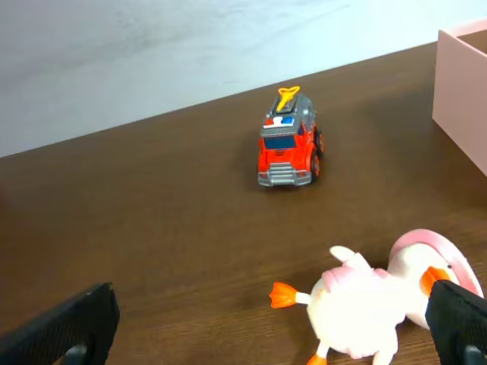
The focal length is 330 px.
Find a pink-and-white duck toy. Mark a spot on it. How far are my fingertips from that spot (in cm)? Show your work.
Where the fingertips would meet: at (271, 299), depth ≈ 9.5 cm
Pink-and-white duck toy: at (362, 298), depth ≈ 19.2 cm
Ahead = object depth - fingertip depth = 19.2 - 9.5 = 9.7 cm
Right of the fingertips ≈ 5.2 cm
Down from the fingertips ≈ 3.4 cm
Distance = √(ahead² + right² + down²) = √(9.7² + 5.2² + 3.4²) = 11.5 cm
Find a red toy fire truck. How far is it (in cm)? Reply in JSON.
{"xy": [290, 142], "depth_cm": 32.3}
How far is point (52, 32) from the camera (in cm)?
51.5
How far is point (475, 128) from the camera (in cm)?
30.1
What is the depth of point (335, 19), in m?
0.532
